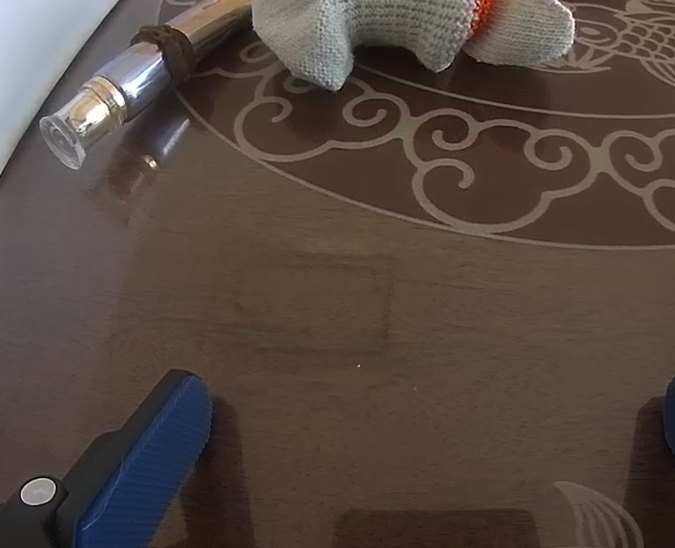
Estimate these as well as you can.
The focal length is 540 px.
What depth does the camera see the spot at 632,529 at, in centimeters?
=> Estimated at 9.0 cm.
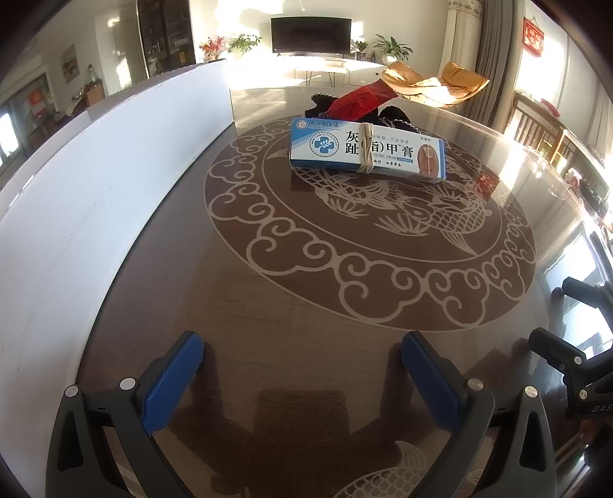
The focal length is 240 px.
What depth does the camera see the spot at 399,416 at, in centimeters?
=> Estimated at 8.8 cm.
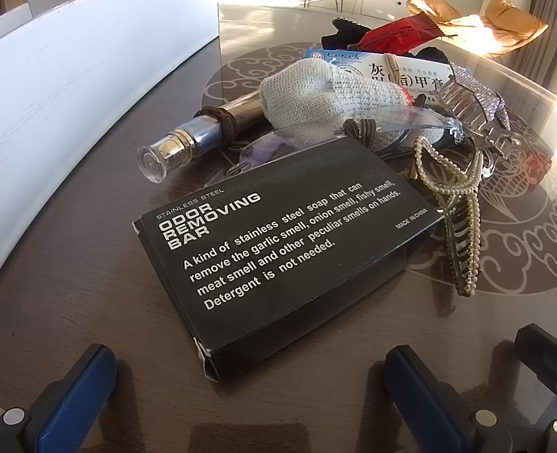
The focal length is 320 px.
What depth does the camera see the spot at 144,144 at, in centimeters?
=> Estimated at 17.6 cm.
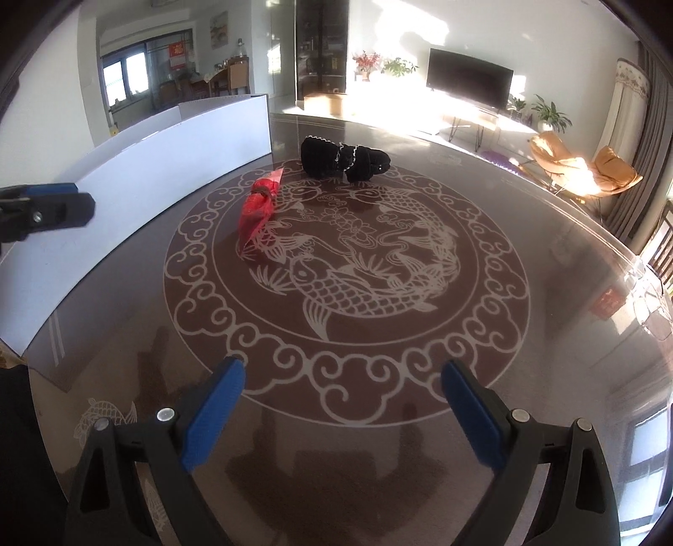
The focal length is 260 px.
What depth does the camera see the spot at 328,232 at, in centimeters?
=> Estimated at 22.8 cm.
